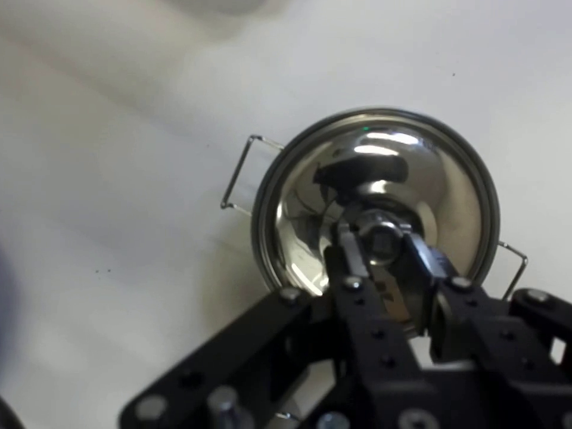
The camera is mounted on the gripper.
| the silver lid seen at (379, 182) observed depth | 17.5cm. |
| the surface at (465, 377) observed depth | 9.4cm. |
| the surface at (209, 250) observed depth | 22.1cm. |
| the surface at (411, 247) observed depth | 15.2cm. |
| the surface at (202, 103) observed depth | 20.5cm. |
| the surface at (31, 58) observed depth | 20.2cm. |
